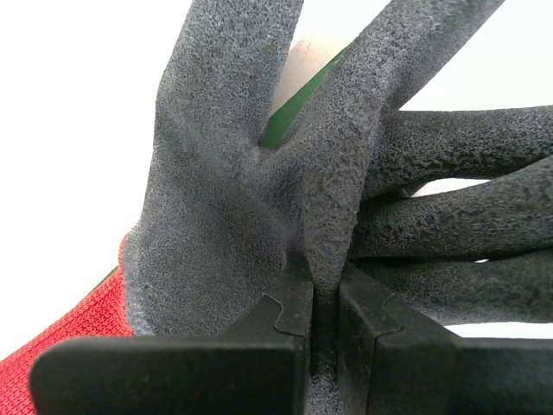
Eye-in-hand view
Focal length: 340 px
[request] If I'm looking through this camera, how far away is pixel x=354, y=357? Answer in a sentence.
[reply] I'd say 2.7 inches.
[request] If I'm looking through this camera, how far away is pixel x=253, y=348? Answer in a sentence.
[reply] I'd say 1.3 inches.
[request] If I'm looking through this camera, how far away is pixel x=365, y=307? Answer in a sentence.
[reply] I'd say 2.6 inches.
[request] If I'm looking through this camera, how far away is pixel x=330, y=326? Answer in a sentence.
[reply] I'd say 3.4 inches.
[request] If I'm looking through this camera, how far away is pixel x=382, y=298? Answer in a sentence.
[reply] I'd say 2.8 inches.
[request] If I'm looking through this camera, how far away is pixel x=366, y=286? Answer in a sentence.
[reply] I'd say 3.0 inches.
